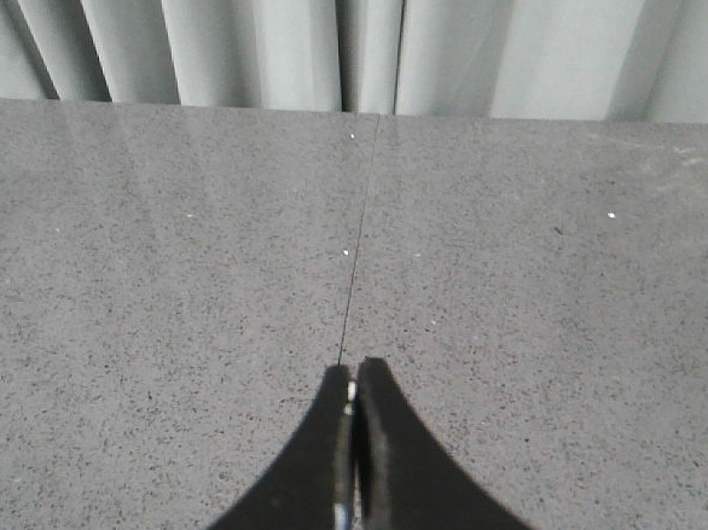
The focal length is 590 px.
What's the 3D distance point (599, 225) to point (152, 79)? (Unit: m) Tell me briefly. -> The distance from point (599, 225) to point (152, 79) is 0.524 metres.
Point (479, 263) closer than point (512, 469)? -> No
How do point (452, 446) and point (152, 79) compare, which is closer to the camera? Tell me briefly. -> Of the two, point (452, 446) and point (152, 79), the one nearest the camera is point (452, 446).
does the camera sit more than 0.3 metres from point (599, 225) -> Yes
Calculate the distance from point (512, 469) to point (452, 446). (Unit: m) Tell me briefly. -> The direct distance between point (512, 469) and point (452, 446) works out to 0.036 metres.
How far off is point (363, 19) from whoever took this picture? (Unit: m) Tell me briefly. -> Relative to the camera, point (363, 19) sits at a depth of 0.603 metres.
